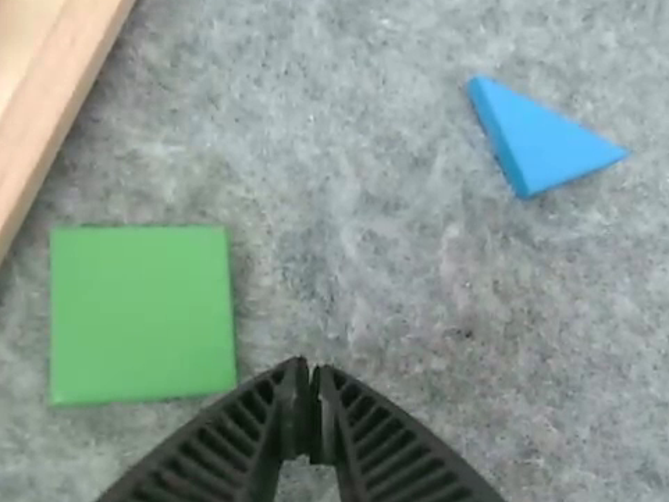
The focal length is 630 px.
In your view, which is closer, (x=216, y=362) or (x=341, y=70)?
(x=216, y=362)

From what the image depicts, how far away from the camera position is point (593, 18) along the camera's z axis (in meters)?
0.195

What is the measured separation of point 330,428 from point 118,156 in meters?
0.082

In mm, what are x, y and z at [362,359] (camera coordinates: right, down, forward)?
(7, 26, 152)

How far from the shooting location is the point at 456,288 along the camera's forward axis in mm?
163

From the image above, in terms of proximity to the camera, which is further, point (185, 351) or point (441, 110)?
point (441, 110)

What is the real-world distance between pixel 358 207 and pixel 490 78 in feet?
0.186

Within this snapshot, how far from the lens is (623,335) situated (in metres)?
0.173

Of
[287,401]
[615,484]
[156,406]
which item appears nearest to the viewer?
[287,401]

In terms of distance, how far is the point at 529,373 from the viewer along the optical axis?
16.3cm

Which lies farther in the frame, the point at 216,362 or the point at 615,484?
the point at 615,484

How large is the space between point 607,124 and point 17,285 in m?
0.163

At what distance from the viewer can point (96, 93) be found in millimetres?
151

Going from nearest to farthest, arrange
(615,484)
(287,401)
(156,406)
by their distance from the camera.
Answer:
(287,401) < (156,406) < (615,484)

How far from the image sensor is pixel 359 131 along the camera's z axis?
166 mm

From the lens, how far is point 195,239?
0.457ft

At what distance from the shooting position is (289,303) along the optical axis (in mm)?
151

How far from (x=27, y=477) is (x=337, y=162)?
10.0cm

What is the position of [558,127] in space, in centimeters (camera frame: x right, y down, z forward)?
(6.1, -3.4, 17.3)

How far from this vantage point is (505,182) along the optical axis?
0.173 metres

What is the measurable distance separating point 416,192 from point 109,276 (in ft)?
0.260

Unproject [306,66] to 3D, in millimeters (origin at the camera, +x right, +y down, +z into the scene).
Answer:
(-7, -48, 167)
